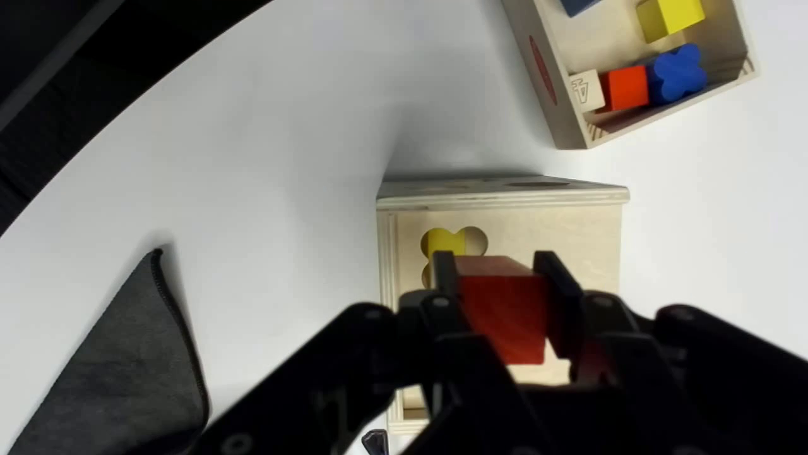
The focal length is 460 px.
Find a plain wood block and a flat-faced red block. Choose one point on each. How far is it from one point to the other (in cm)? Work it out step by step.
Plain wood block: at (584, 83), depth: about 34.7 cm
Flat-faced red block: at (623, 83), depth: about 34.8 cm
Difference across the image: about 3.0 cm
Depth difference = 34.8 - 34.7 = 0.1 cm
Total distance = sqrt(difference across the image^2 + depth difference^2) = sqrt(3.0^2 + 0.1^2) = 3.0 cm
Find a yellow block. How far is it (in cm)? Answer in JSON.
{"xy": [674, 19], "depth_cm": 34.4}
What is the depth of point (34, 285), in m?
0.384
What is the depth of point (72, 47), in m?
0.278
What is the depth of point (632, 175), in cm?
39.6
